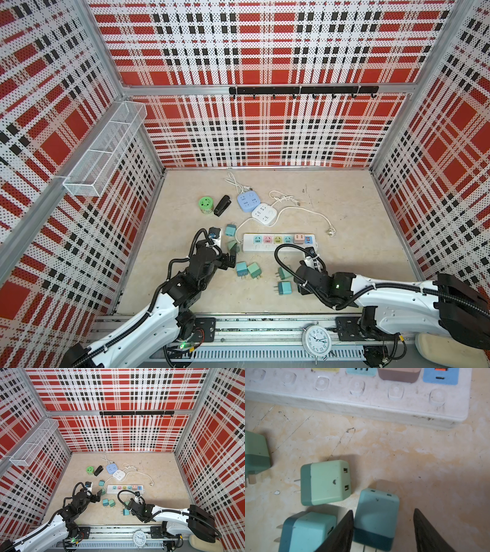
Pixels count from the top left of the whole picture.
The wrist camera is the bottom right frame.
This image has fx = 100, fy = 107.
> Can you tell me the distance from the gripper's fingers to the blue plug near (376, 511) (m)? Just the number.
0.006
